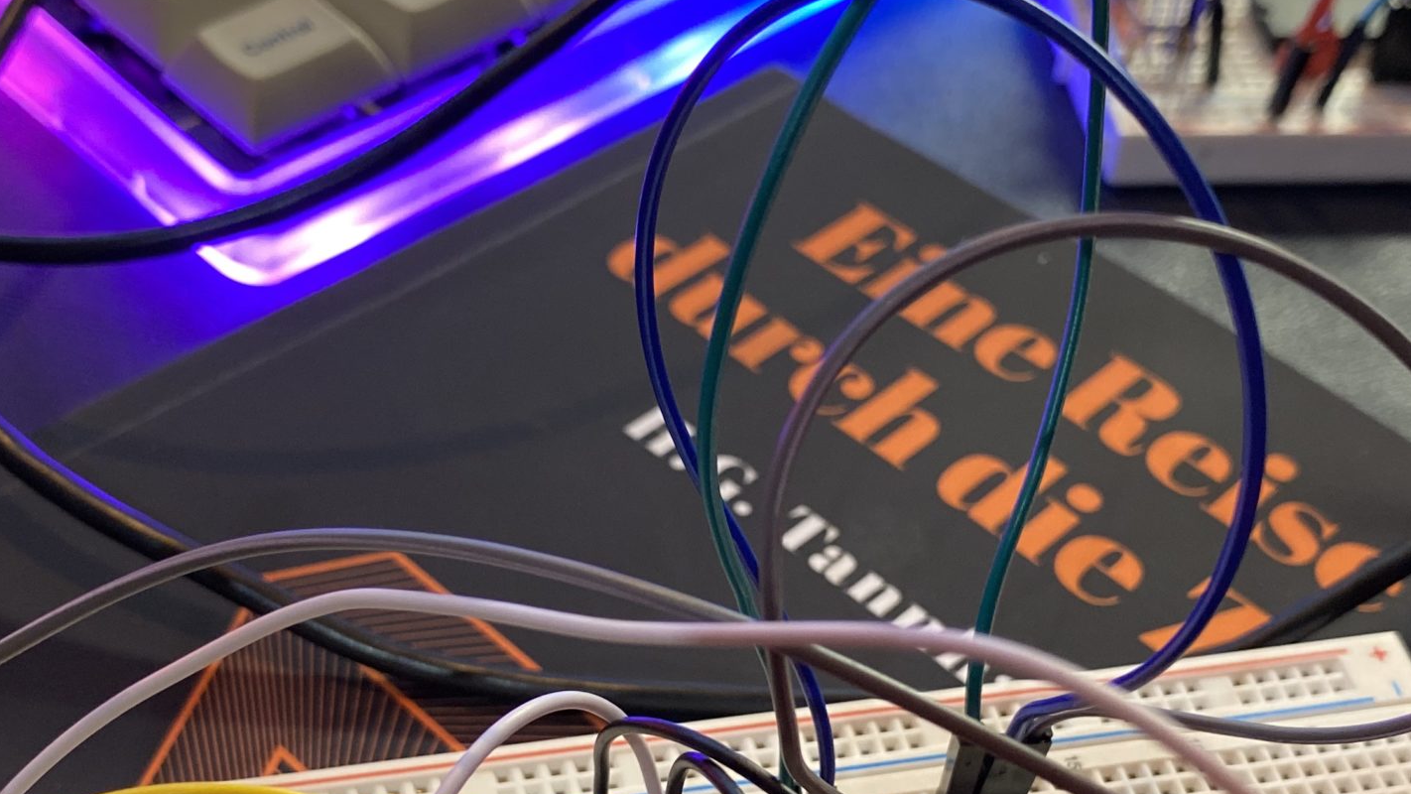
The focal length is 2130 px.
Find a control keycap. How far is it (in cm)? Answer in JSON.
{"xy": [278, 66], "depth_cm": 22.7}
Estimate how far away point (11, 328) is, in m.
0.234
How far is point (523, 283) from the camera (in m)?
0.241
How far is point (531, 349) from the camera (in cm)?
23.4
